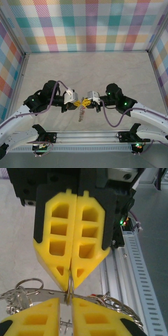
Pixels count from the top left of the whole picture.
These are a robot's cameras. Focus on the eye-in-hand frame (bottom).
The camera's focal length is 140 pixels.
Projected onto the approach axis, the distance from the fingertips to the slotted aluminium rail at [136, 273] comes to 0.239 m.
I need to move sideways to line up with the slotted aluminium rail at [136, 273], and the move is 0.195 m right.
